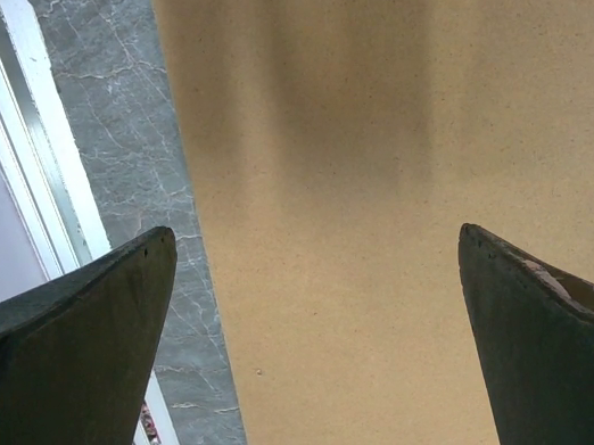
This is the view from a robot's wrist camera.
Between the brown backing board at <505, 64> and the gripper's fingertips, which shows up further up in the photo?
the brown backing board at <505, 64>
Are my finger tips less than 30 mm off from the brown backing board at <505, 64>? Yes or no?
no
